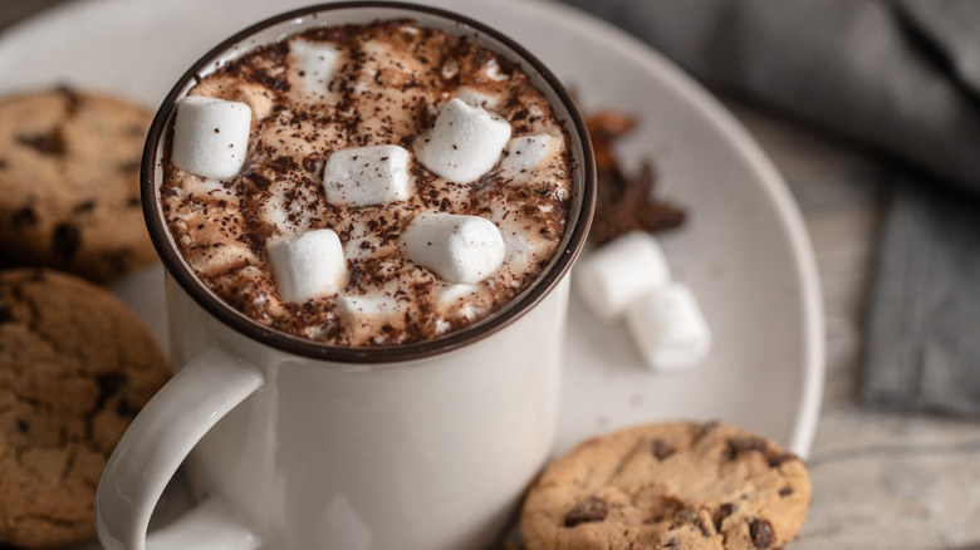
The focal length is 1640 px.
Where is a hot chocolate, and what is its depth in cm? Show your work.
Location: (367, 182)
Opposite edges: (160, 186), (567, 182)
Size in the image = sqrt((567 - 160)^2 + (186 - 182)^2) = 407 px
Real size: about 7.2 cm
Depth = focal length * real size / size in the image = 1640 * 7.2 / 407 = 29.0 cm
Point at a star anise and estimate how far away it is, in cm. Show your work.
Location: (622, 188)
Opposite edges: (599, 112), (638, 229)
Size in the image = sqrt((638 - 599)^2 + (229 - 112)^2) = 123 px
Real size: about 3.0 cm
Depth = focal length * real size / size in the image = 1640 * 3.0 / 123 = 40.0 cm
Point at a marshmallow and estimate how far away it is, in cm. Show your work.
Location: (454, 246)
Opposite edges: (402, 234), (503, 256)
Size in the image = sqrt((503 - 402)^2 + (256 - 234)^2) = 103 px
Real size: about 1.8 cm
Depth = focal length * real size / size in the image = 1640 * 1.8 / 103 = 28.7 cm
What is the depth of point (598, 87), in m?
0.422
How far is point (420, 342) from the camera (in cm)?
27.2
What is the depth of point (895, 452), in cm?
39.7
